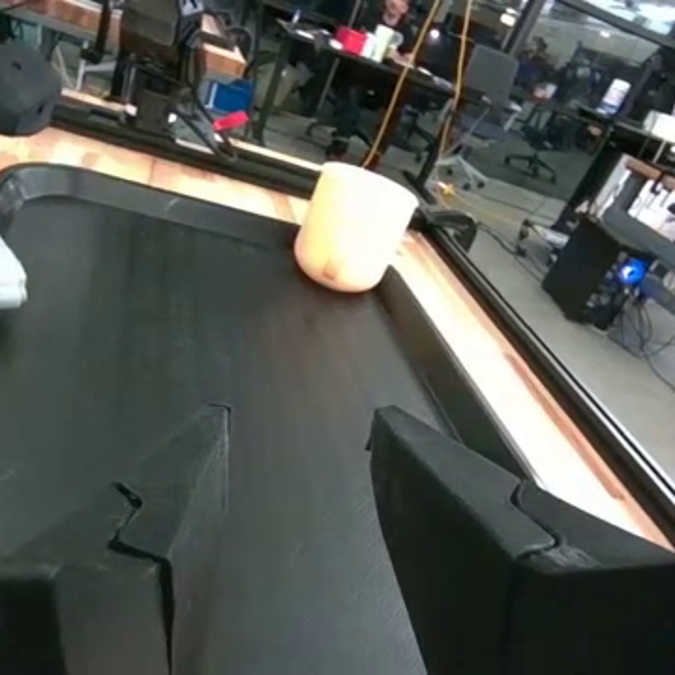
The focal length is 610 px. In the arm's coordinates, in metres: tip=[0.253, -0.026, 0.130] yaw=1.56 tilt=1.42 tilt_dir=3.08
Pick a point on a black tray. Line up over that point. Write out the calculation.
Black tray: pixel (128, 357)
Spot straight below the gripper: below the picture
Offset right in the picture ≈ -0.050 m
Offset up in the picture ≈ 0.225 m
Picture right, in the arm's axes = (cos(yaw), sin(yaw)) = (cos(1.56), sin(1.56)) = (0.011, 1.000)
Picture up, in the arm's axes = (-sin(yaw), cos(yaw)) = (-1.000, 0.011)
Move = offset right × picture right + offset up × picture up = -0.050 × (0.011, 1.000) + 0.225 × (-1.000, 0.011) = (-0.226, -0.048) m
Goal = tip + move = (0.253, -0.026) + (-0.226, -0.048) = (0.027, -0.074) m
Length of the move = √((-0.226)² + (-0.048)²) = 0.231 m
Lined up before moving (within 0.02 m)? 0.231 ≥ 0.02, so no
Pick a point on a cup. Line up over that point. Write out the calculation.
Cup: pixel (357, 224)
Spot straight below the gripper: below the picture
Offset right in the picture ≈ 0.098 m
Offset up in the picture ≈ 0.401 m
Picture right, in the arm's axes = (cos(yaw), sin(yaw)) = (cos(1.56), sin(1.56)) = (0.011, 1.000)
Picture up, in the arm's axes = (-sin(yaw), cos(yaw)) = (-1.000, 0.011)
Move = offset right × picture right + offset up × picture up = 0.098 × (0.011, 1.000) + 0.401 × (-1.000, 0.011) = (-0.400, 0.102) m
Goal = tip + move = (0.253, -0.026) + (-0.400, 0.102) = (-0.147, 0.076) m
Length of the move = √((-0.400)² + 0.102²) = 0.413 m
Lined up before moving (within 0.02 m)? 0.413 ≥ 0.02, so no
